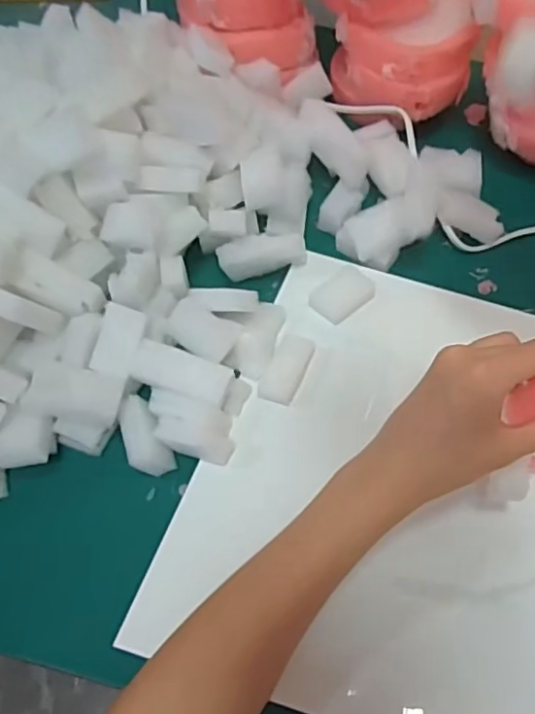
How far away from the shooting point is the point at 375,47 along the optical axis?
1.607ft

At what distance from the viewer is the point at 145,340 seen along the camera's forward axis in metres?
0.406

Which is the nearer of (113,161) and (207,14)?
(113,161)

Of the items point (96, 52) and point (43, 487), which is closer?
point (43, 487)

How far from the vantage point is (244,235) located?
44.8 centimetres

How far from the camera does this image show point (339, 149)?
473mm

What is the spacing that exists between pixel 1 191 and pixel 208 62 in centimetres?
18.6

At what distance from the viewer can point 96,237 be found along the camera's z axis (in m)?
0.439

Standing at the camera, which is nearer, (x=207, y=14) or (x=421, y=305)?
(x=421, y=305)

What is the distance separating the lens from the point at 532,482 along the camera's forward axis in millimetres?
357

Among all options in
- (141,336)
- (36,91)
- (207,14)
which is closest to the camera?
(141,336)

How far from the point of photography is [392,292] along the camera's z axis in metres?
0.437

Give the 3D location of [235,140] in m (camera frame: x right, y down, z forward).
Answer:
(-0.018, -0.154, 0.472)

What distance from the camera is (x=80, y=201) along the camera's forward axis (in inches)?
17.16

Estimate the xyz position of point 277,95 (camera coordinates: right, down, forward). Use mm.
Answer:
(14, -212, 532)

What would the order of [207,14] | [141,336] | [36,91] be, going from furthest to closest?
[207,14] > [36,91] > [141,336]

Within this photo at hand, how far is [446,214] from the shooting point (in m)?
0.463

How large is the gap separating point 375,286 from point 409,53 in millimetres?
189

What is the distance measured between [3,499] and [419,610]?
268mm

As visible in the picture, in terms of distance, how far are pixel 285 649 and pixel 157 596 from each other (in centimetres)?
9.3

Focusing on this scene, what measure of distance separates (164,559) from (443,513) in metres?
0.172

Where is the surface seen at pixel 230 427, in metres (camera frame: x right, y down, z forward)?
(-0.021, 0.047, 0.397)

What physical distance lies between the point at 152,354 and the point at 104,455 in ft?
0.240
